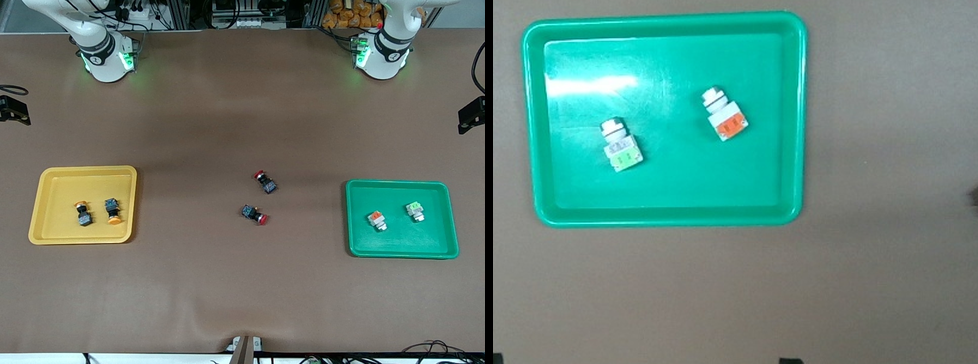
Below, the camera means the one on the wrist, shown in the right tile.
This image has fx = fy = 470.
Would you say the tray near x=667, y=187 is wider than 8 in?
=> Yes
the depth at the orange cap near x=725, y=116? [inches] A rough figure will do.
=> 22 in
